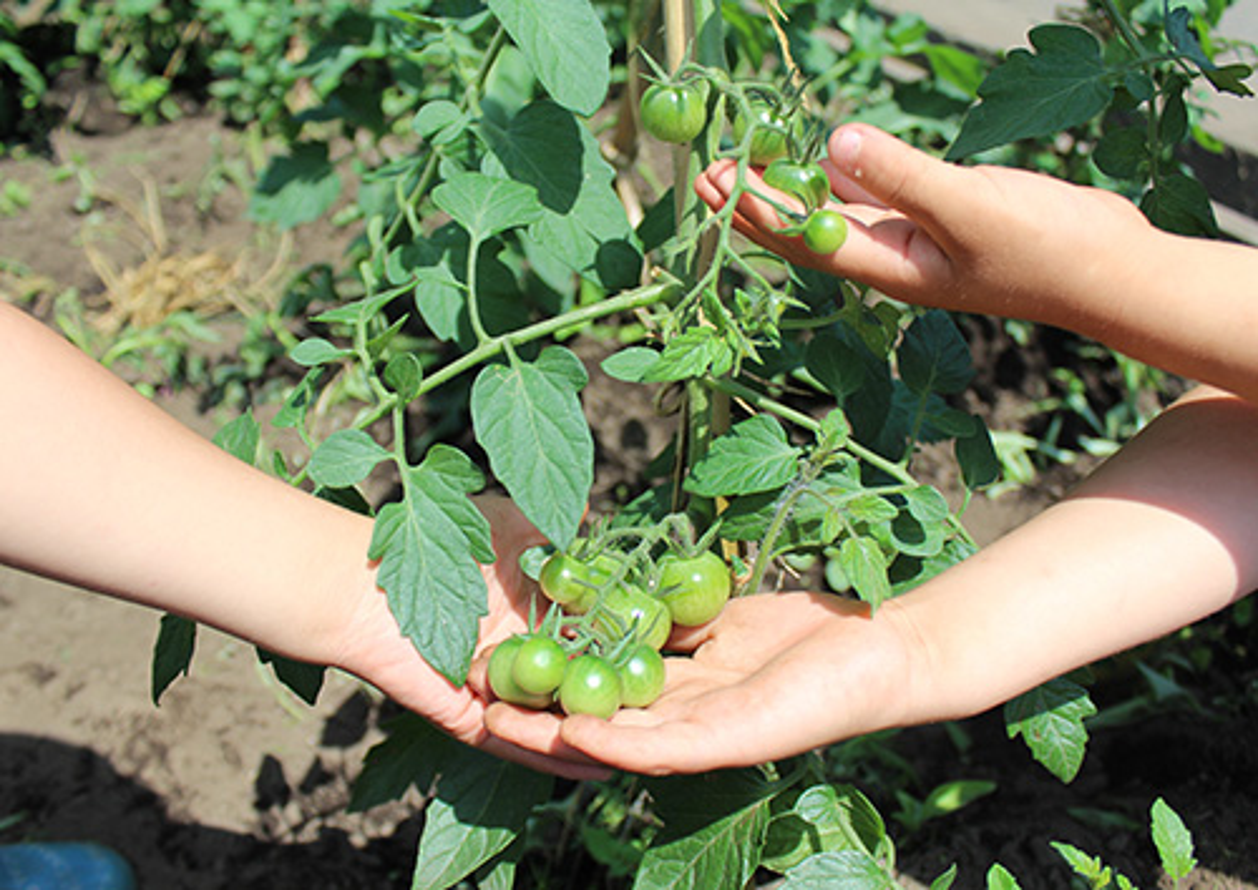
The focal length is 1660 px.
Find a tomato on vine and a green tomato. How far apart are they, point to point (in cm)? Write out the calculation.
Tomato on vine: pixel (693, 587), depth ~ 52.3 cm
Green tomato: pixel (577, 579), depth ~ 51.7 cm
Gap in the image plane ~ 3.6 cm
Depth gap = 52.3 - 51.7 = 0.6 cm
Straight-line distance = sqrt(gap in the image plane**2 + depth gap**2) = sqrt(3.6**2 + 0.6**2) = 3.6 cm
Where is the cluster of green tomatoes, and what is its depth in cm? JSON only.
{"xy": [607, 629], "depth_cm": 51.8}
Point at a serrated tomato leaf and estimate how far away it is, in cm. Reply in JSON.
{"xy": [436, 559], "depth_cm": 49.9}
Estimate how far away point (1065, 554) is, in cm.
52.0
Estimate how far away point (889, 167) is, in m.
0.460
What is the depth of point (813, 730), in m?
0.492
